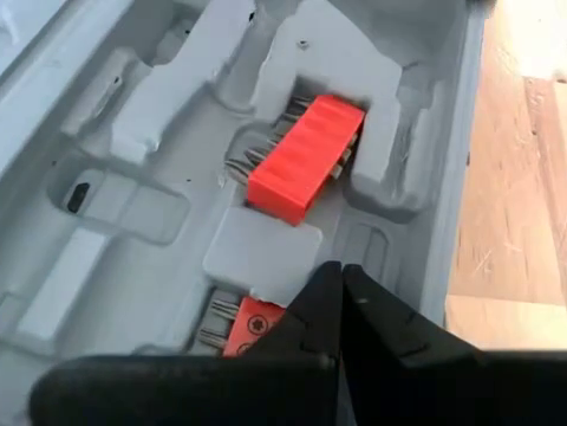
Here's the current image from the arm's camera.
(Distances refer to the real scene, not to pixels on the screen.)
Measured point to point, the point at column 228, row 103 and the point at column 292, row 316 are 8.1 centimeters apart.
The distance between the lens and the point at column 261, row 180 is 10.6 centimeters.
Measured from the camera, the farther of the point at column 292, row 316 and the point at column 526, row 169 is the point at column 526, row 169.
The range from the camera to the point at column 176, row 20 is 14.4 centimeters.
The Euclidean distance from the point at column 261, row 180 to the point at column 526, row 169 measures 11.0 centimeters.
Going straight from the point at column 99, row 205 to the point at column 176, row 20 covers 7.6 centimeters.
